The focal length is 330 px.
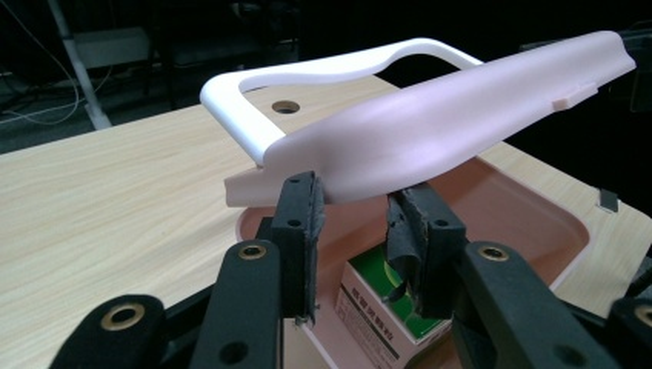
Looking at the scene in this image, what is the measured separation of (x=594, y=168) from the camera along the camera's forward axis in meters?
0.82

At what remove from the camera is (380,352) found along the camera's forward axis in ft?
0.85

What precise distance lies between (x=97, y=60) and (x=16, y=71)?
0.48 metres

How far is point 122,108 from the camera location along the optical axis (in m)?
1.63

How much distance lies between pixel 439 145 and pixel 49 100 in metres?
2.08

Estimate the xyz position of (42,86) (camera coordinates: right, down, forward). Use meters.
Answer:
(-1.384, -0.478, 1.614)

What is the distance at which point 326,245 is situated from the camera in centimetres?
32.2

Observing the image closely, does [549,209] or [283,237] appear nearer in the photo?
[283,237]

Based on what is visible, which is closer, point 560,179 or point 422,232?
point 422,232

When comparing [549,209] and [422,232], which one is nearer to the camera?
[422,232]

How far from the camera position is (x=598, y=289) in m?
0.35

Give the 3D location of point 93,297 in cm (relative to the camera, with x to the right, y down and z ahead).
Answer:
(-20.8, 10.1, 29.6)

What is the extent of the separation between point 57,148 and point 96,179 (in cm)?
9.7

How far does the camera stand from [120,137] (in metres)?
0.48

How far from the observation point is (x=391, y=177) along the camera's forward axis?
0.309 feet

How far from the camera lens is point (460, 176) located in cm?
31.0

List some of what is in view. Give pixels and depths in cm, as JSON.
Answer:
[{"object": "pack", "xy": [377, 306], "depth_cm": 23.7}, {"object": "lid", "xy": [446, 131], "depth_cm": 9.9}]

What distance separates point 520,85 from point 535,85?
15 millimetres
